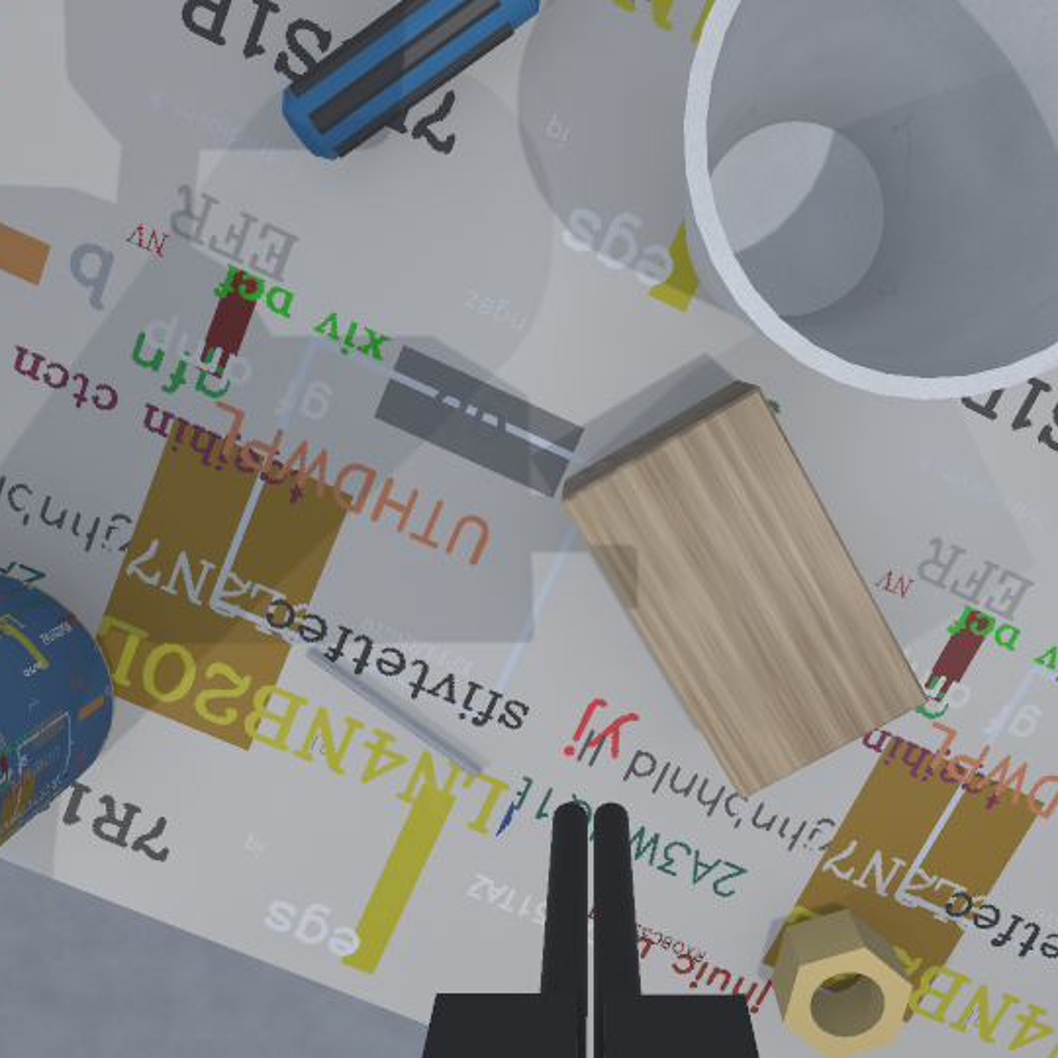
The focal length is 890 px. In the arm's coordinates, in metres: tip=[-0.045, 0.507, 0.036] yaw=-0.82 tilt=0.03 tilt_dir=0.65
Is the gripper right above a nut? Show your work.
Nut: at (845, 1009)
Going straight down, the gripper lands at: (589, 652)
Error right in the image ≈ 0.074 m
Error up in the image ≈ -0.106 m
Image right, in the arm's axes = (cos(yaw), sin(yaw)) = (cos(-0.82), sin(-0.82)) = (0.682, -0.731)
Image up, in the arm's axes = (-sin(yaw), cos(yaw)) = (0.731, 0.682)
Move = error right × image right + error up × image up = 0.074 × (0.682, -0.731) + (-0.106) × (0.731, 0.682) = (-0.027, -0.126) m
Target = tip + move = (-0.045, 0.507) + (-0.027, -0.126) = (-0.072, 0.381) m
Distance to move = √((-0.027)² + (-0.126)²) = 0.129 m
Lined up (within 0.02 m)? 0.129 ≥ 0.02, so no
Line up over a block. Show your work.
Block: at (743, 588)
Going straight down, the gripper lands at: (589, 652)
Error right in the image ≈ 0.036 m
Error up in the image ≈ 0.027 m
Image right, in the arm's axes = (cos(yaw), sin(yaw)) = (cos(-0.82), sin(-0.82)) = (0.682, -0.731)
Image up, in the arm's axes = (-sin(yaw), cos(yaw)) = (0.731, 0.682)
Move = error right × image right + error up × image up = 0.036 × (0.682, -0.731) + 0.027 × (0.731, 0.682) = (0.044, -0.008) m
Target = tip + move = (-0.045, 0.507) + (0.044, -0.008) = (-0.001, 0.499) m
Distance to move = √(0.044² + (-0.008)²) = 0.045 m
Lined up before the move (within 0.02 m)? 0.045 ≥ 0.02, so no
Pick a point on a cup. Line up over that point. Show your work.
Cup: at (945, 177)
Going straight down, the gripper lands at: (589, 652)
Error right in the image ≈ 0.073 m
Error up in the image ≈ 0.116 m
Image right, in the arm's axes = (cos(yaw), sin(yaw)) = (cos(-0.82), sin(-0.82)) = (0.682, -0.731)
Image up, in the arm's axes = (-sin(yaw), cos(yaw)) = (0.731, 0.682)
Move = error right × image right + error up × image up = 0.073 × (0.682, -0.731) + 0.116 × (0.731, 0.682) = (0.135, 0.026) m
Target = tip + move = (-0.045, 0.507) + (0.135, 0.026) = (0.090, 0.533) m
Distance to move = √(0.135² + 0.026²) = 0.137 m
Lined up before the move (within 0.02 m)? 0.137 ≥ 0.02, so no
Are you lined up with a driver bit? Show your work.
Driver bit: at (394, 712)
Going straight down, the gripper lands at: (589, 652)
Error right in the image ≈ -0.052 m
Error up in the image ≈ -0.017 m
Image right, in the arm's axes = (cos(yaw), sin(yaw)) = (cos(-0.82), sin(-0.82)) = (0.682, -0.731)
Image up, in the arm's axes = (-sin(yaw), cos(yaw)) = (0.731, 0.682)
Move = error right × image right + error up × image up = -0.052 × (0.682, -0.731) + (-0.017) × (0.731, 0.682) = (-0.048, 0.026) m
Target = tip + move = (-0.045, 0.507) + (-0.048, 0.026) = (-0.093, 0.533) m
Distance to move = √((-0.048)² + 0.026²) = 0.055 m
Lined up (within 0.02 m)? 0.055 ≥ 0.02, so no
